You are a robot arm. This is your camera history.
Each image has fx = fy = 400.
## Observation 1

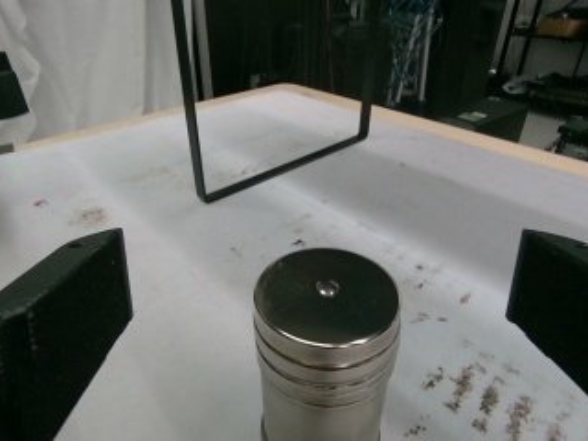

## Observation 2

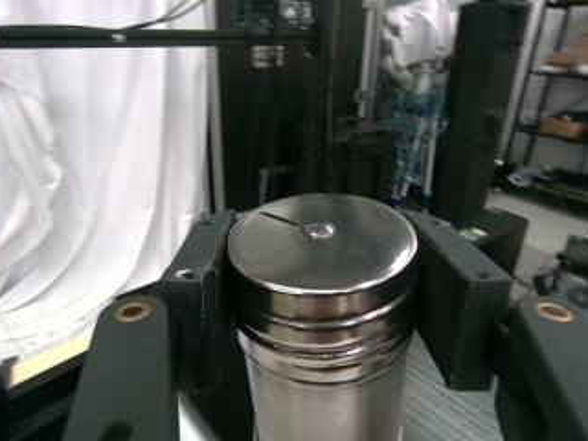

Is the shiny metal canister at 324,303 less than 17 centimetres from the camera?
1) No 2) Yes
2) Yes

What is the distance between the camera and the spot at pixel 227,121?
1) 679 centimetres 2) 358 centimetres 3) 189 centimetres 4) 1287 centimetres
3) 189 centimetres

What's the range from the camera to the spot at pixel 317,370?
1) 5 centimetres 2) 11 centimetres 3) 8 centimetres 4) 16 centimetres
3) 8 centimetres

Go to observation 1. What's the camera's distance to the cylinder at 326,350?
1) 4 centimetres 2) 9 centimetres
2) 9 centimetres

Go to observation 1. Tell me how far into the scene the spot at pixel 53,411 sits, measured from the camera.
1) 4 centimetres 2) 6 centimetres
2) 6 centimetres

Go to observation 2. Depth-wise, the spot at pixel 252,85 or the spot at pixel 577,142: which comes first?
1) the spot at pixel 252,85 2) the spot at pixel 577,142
1) the spot at pixel 252,85

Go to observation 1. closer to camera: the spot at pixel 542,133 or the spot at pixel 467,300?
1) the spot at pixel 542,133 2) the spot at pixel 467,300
2) the spot at pixel 467,300

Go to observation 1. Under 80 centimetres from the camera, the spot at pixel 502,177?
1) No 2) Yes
2) Yes

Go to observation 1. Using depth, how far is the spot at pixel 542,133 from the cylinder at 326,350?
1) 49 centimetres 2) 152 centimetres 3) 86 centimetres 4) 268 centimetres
4) 268 centimetres

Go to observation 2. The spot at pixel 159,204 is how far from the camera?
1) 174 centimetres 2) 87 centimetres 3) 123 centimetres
1) 174 centimetres

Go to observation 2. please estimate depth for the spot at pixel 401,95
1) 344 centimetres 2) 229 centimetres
2) 229 centimetres

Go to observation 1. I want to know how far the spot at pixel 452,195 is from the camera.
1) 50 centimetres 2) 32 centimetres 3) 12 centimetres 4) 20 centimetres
2) 32 centimetres

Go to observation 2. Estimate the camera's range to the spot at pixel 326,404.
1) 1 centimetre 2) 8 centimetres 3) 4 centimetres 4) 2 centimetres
2) 8 centimetres

